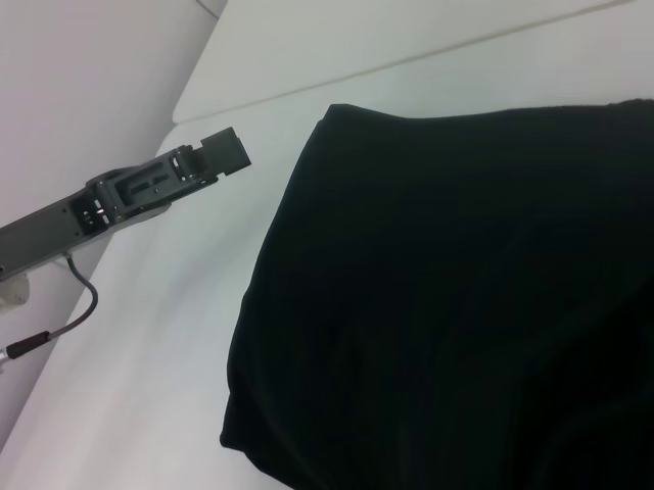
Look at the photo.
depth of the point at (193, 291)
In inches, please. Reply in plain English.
From where the picture was taken, the point at (193, 291) is about 20.8 inches away.
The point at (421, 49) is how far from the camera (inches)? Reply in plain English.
The point at (421, 49) has a depth from the camera of 17.9 inches.
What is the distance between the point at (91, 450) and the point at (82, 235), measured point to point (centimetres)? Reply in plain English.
The real-world distance between the point at (91, 450) and the point at (82, 235) is approximately 24.0 centimetres.
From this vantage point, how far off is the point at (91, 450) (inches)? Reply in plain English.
From where the picture was taken, the point at (91, 450) is about 20.8 inches away.
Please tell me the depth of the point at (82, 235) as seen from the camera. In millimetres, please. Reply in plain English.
In camera coordinates, the point at (82, 235) has a depth of 377 millimetres.
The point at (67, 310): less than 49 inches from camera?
yes
